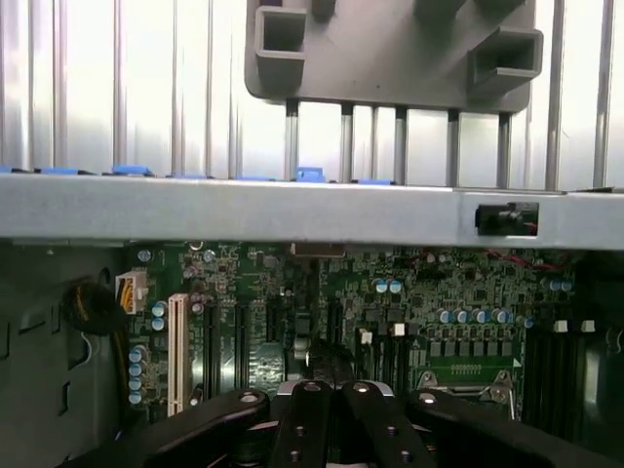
Compute the depth of the motherboard at pixel (x=439, y=293) in camera coordinates. Tell me briefly.
Answer: 26.6 centimeters or so.
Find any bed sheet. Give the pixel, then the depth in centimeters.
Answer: I don't see the bed sheet anywhere in the frame.
I want to know how far the surface at (x=121, y=60) is from the surface at (x=393, y=75). Tell me briefly.
Answer: Best guess: 18.9 centimeters.
What is the distance between the camera and the computer case wall at pixel (x=292, y=210)? Tell me briefly.
Answer: Depth: 10.6 centimeters.
Depth check: which is nearer the camera, the grey parts holder at pixel (x=391, y=59) or the surface at (x=37, y=293)? Tell me briefly.
Answer: Going with the surface at (x=37, y=293).
Camera distance of the surface at (x=447, y=225)? Tell me briefly.
Answer: Somewhere near 11.0 centimeters.
